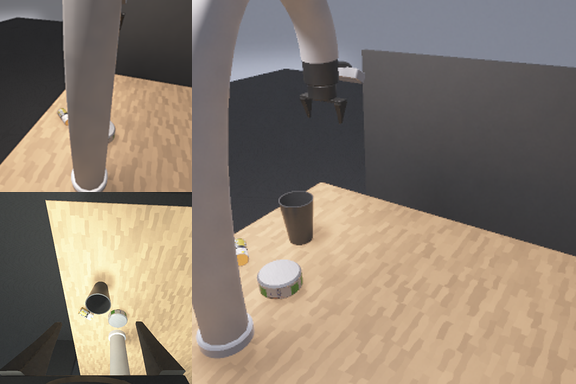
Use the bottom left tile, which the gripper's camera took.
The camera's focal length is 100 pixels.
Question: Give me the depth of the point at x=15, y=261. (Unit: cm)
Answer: 122.8 centimetres

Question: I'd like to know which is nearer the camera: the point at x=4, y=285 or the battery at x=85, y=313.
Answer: The battery at x=85, y=313

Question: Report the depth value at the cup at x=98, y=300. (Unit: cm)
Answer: 35.1 centimetres

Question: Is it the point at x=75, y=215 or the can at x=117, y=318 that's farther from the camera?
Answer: The can at x=117, y=318

